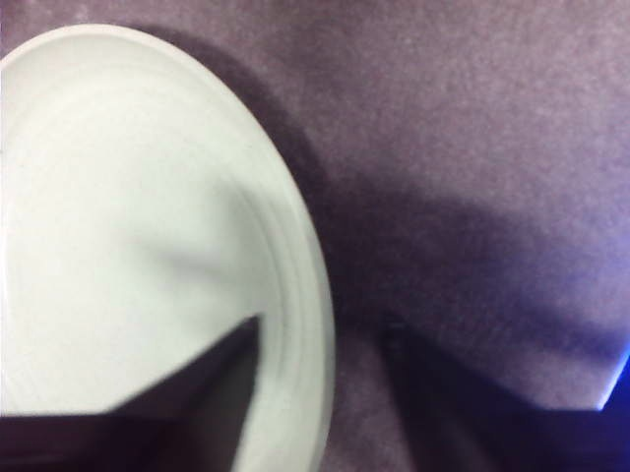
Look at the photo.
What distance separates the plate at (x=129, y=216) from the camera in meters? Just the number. 0.172
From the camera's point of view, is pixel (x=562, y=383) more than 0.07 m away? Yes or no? Yes
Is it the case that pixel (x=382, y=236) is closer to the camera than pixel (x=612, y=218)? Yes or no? No
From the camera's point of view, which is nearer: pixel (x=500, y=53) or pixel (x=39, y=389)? pixel (x=500, y=53)
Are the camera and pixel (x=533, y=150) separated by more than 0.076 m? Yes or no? Yes
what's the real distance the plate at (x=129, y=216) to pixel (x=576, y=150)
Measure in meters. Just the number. 0.150
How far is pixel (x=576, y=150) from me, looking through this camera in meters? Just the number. 0.111
